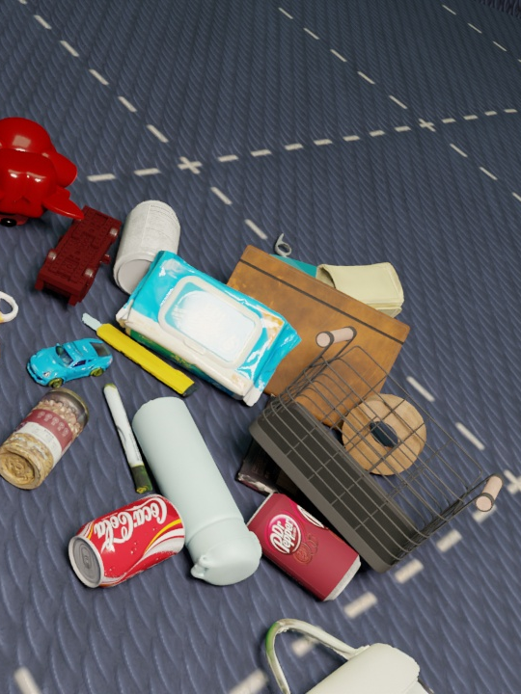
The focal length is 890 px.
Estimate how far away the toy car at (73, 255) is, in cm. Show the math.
Edge pixels: (109, 215), (53, 292)
Physical size parallel to the image plane ≈ 12.3 cm
Size in pixels = sqrt((109 - 53)^2 + (292 - 215)^2) = 95 px
Depth = focal length * physical size / size in pixels = 890 * 12.3 / 95 = 115.2 cm
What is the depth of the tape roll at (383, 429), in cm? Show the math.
Edge pixels: (340, 433), (426, 433)
Physical size parallel to the image plane ≈ 10.3 cm
Size in pixels = 426 - 340 = 86 px
Depth = focal length * physical size / size in pixels = 890 * 10.3 / 86 = 106.6 cm
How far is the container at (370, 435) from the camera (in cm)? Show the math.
Edge pixels: (316, 335), (476, 507)
Physical size parallel to the image plane ≈ 25.6 cm
Size in pixels = sqrt((476 - 316)^2 + (507 - 335)^2) = 235 px
Depth = focal length * physical size / size in pixels = 890 * 25.6 / 235 = 97.0 cm
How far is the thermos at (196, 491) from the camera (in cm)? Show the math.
Edge pixels: (160, 397), (236, 583)
Physical size parallel to the image plane ≈ 21.1 cm
Size in pixels = sqrt((236 - 160)^2 + (583 - 397)^2) = 201 px
Depth = focal length * physical size / size in pixels = 890 * 21.1 / 201 = 93.4 cm
